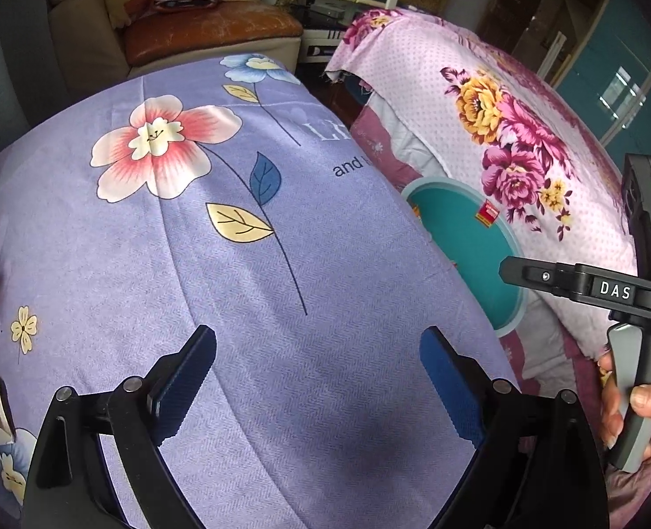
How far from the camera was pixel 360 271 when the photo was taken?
0.199 m

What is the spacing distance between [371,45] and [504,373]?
66.5 centimetres

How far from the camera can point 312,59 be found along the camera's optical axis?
3.503ft

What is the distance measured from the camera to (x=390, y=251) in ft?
0.694

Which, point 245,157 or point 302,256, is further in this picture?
point 245,157

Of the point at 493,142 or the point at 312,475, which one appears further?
the point at 493,142

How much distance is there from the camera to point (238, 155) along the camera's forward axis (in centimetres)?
22.3

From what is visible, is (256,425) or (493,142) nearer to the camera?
(256,425)

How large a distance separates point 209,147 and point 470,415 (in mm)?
267

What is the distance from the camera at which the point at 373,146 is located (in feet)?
2.163

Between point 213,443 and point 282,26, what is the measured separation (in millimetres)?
1094

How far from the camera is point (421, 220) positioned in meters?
0.423

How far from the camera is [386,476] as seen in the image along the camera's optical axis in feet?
0.452

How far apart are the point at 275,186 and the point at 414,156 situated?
449 mm

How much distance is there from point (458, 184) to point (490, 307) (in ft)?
0.653

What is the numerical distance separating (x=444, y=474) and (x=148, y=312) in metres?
0.241

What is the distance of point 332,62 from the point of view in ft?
1.971

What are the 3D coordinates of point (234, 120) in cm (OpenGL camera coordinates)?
(-9.4, 15.0, -24.4)

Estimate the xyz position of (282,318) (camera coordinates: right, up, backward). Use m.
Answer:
(-0.028, -0.035, -0.170)

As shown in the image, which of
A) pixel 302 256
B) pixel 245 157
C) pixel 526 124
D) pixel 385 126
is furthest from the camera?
pixel 385 126

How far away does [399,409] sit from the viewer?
0.525ft

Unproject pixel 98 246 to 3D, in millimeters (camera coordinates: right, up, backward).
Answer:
(-178, 12, -158)

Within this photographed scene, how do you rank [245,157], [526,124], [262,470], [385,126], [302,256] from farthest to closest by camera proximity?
[385,126]
[526,124]
[245,157]
[302,256]
[262,470]
